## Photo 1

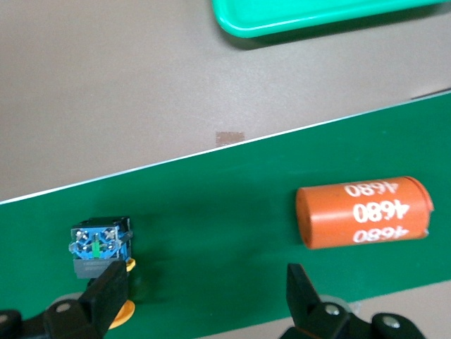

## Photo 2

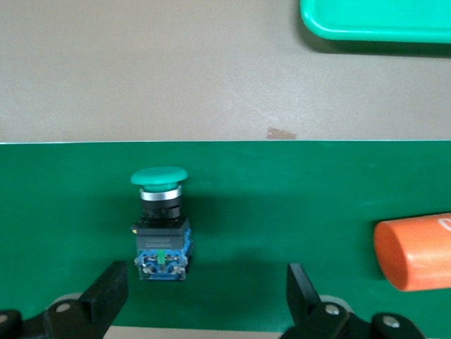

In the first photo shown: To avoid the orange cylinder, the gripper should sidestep left.
